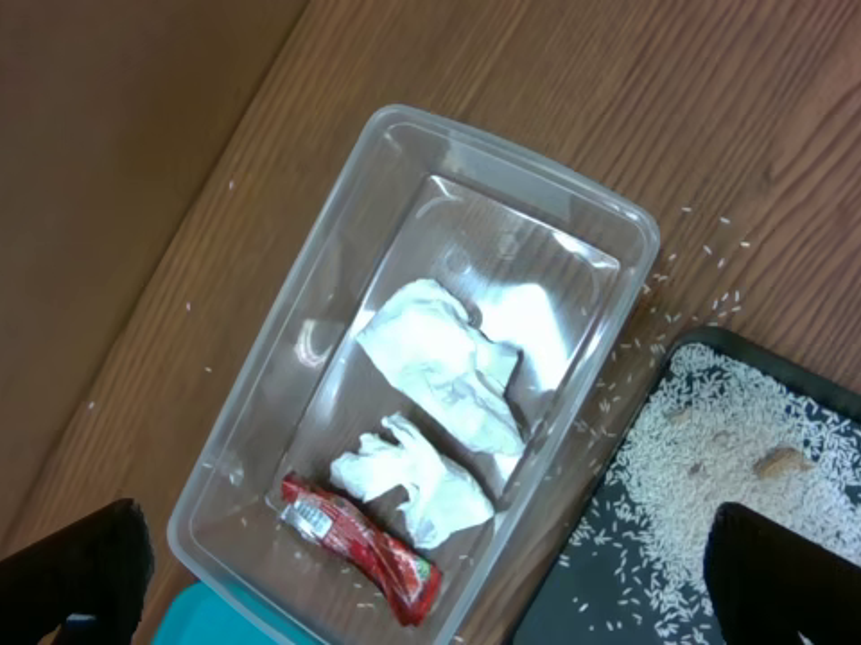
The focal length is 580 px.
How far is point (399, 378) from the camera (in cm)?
40.6
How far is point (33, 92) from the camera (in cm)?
33.7
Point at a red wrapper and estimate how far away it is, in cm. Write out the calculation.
Pixel: (320, 513)
Opposite edges: (286, 479), (432, 607)
Size in the image = √((432 − 286)² + (607 − 479)²) = 194 px
Real size ≈ 13.7 cm
Depth = focal length × real size ÷ size in the image = 580 × 13.7 ÷ 194 = 41.0 cm
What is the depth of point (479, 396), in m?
0.389
